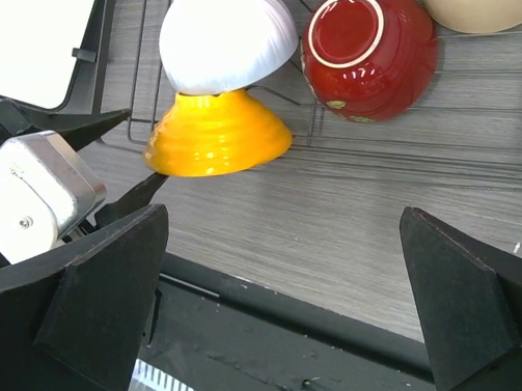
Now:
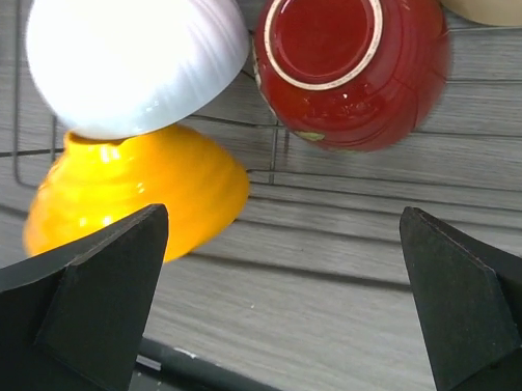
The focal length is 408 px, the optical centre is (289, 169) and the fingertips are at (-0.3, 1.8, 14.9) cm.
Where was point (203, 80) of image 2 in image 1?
[267, 60]
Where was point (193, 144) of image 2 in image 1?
[256, 106]
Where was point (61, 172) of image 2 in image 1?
[173, 114]
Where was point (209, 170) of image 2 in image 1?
[266, 123]
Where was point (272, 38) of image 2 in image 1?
[313, 35]
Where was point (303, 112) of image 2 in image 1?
[331, 81]
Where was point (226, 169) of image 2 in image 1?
[277, 125]
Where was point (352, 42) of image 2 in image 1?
[363, 37]
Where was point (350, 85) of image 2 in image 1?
[361, 65]
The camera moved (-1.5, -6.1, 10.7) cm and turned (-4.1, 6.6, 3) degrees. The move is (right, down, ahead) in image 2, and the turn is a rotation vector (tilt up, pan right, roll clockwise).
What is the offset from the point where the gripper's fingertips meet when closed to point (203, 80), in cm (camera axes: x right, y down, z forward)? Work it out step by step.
Match in image 1: (267, 60)
Lens distortion: small
Without the rotation = (267, 60) rotated by (4.1, -6.6, -3) degrees = (212, 29)
Disparity in y = 29 − 80 = -51 px
Pixels from centre = 29 − 169 = -140 px
Depth = (focal length × move down − pixels from centre × move ahead) / disparity = (408 × (-6.1) − (-140) × 10.7) / (-51) = (-2488.8 − (-1498)) / (-51) = -990.8 / (-51) = 19.4 cm
Right of the camera = (x − centre x) × depth / focal length = (203 − 289) × 19.4 / 408 = -4.1 cm
Down from the camera = (y − centre y) × depth / focal length = (80 − 169) × 19.4 / 408 = -4.2 cm
Offset = (right, down, depth) − fingertips = (-4.1, -4.2, 19.4) − (-0.3, 1.8, 14.9) = (-3.8, -6.0, 4.5) cm
Between the fingers? no
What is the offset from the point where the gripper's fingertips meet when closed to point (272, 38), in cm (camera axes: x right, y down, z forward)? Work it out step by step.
Match in image 1: (313, 35)
Lens distortion: small
Without the rotation = (313, 35) rotated by (4.1, -6.6, -3) degrees = (258, 2)
Disparity in y = 2 − 38 = -36 px
Pixels from centre = 2 − 169 = -167 px
Depth = (focal length × move down − pixels from centre × move ahead) / disparity = (408 × (-6.1) − (-167) × 10.7) / (-36) = (-2488.8 − (-1786.9)) / (-36) = -701.9 / (-36) = 19.5 cm
Right of the camera = (x − centre x) × depth / focal length = (272 − 289) × 19.5 / 408 = -0.8 cm
Down from the camera = (y − centre y) × depth / focal length = (38 − 169) × 19.5 / 408 = -6.3 cm
Offset = (right, down, depth) − fingertips = (-0.8, -6.3, 19.5) − (-0.3, 1.8, 14.9) = (-0.5, -8.1, 4.6) cm
Between the fingers? no
